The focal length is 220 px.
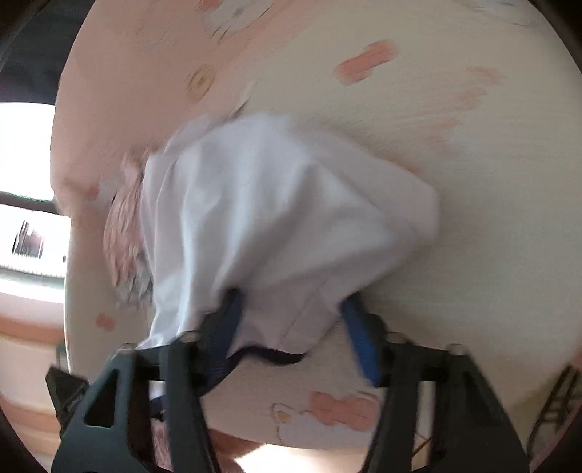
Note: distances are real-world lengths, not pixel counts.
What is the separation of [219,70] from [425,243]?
37.8 cm

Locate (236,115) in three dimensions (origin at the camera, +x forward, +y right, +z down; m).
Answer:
(0.230, -0.063, -0.150)

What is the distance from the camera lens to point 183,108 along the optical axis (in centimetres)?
32.1

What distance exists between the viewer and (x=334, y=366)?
4.78 inches

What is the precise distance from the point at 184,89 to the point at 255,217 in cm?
36.3

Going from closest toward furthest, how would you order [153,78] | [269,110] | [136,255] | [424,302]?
1. [424,302]
2. [269,110]
3. [153,78]
4. [136,255]

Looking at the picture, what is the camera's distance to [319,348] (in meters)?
0.13

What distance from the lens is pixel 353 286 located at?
110 mm

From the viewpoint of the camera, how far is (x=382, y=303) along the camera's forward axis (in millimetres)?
110

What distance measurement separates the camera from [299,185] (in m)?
0.10

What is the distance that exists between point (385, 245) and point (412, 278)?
0.03m

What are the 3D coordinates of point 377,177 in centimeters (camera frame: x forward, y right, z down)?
(10.2, 4.3, -3.2)

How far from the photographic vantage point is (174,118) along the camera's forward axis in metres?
0.34

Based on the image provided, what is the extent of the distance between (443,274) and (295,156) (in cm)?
9.6

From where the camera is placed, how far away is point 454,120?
87 millimetres

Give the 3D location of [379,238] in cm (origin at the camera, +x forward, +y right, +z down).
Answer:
(9.8, 4.1, -0.2)

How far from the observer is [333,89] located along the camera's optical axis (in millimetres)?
145

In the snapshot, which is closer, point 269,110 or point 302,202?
point 302,202

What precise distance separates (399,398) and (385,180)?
94 mm

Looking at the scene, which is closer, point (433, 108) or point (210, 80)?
point (433, 108)

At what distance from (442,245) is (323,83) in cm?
15.4

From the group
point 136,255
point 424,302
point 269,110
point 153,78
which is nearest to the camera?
point 424,302

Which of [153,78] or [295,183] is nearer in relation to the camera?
[295,183]
